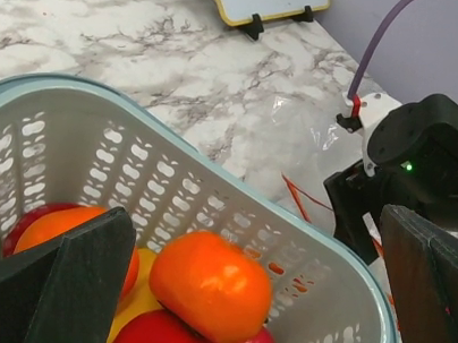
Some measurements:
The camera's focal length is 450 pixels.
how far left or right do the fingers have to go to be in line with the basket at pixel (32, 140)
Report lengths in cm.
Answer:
15.6cm left, roughly.
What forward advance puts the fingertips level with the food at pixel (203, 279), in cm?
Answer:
Approx. 4.2cm.
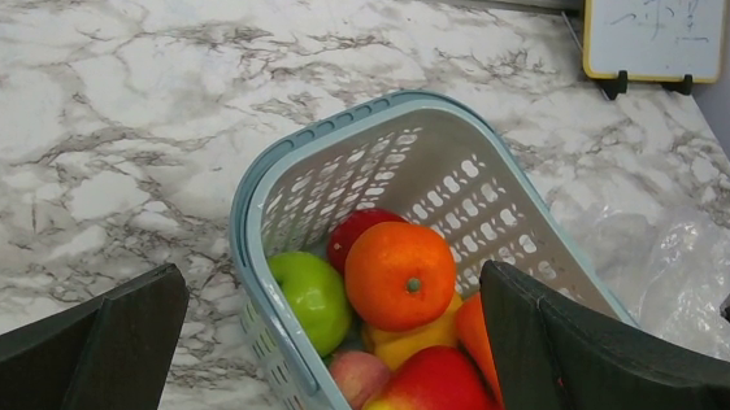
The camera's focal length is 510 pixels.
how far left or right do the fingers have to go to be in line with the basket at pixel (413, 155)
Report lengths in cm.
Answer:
5.0cm right, roughly.
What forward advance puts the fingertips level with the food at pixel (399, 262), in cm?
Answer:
Approx. 10.1cm.
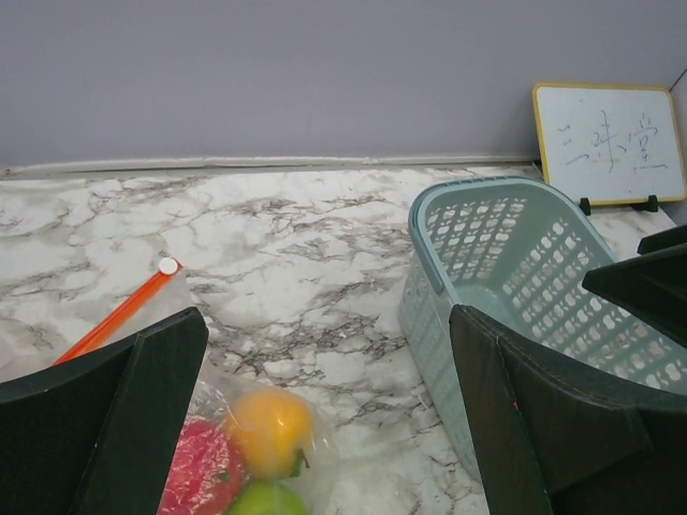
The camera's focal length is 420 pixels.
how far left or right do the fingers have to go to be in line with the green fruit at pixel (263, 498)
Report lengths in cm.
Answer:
5.9cm left, roughly.
